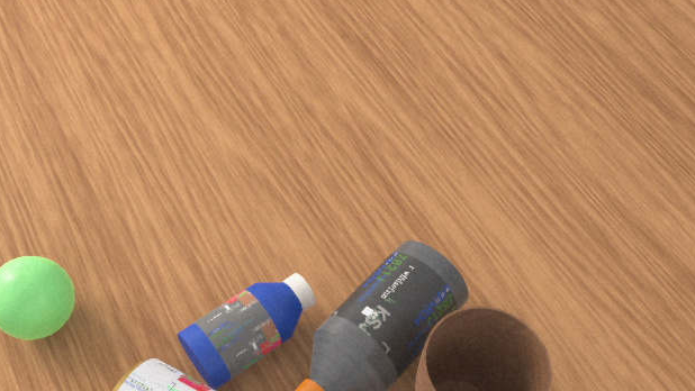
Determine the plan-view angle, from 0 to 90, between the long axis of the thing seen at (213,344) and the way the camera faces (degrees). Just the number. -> 47
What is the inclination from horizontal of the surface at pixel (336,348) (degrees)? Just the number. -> 39
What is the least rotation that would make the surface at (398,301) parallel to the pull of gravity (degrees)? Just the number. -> 84
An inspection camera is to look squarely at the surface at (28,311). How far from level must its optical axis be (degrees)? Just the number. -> 41
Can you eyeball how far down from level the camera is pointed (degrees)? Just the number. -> 55
